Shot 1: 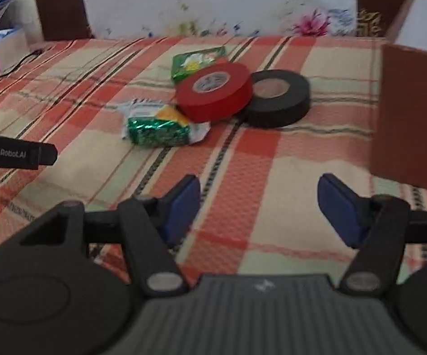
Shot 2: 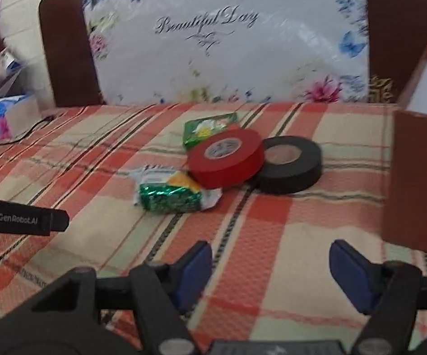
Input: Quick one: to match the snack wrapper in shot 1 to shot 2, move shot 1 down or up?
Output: Down.
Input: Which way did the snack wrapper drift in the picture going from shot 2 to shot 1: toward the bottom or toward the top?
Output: Toward the top.
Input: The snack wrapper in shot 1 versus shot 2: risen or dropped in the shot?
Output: Risen.
